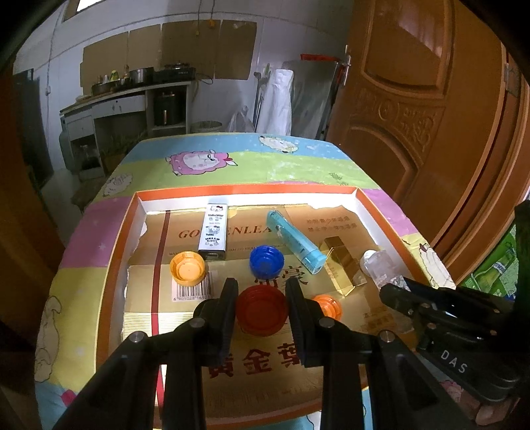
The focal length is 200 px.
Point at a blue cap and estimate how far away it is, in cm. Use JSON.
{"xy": [267, 260], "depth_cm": 17.5}
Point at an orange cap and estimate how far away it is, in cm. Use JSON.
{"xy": [186, 266], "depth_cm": 16.2}
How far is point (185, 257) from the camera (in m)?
0.166
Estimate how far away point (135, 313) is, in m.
0.132
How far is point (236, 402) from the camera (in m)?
0.102
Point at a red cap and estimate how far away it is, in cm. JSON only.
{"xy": [262, 311], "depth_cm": 10.9}
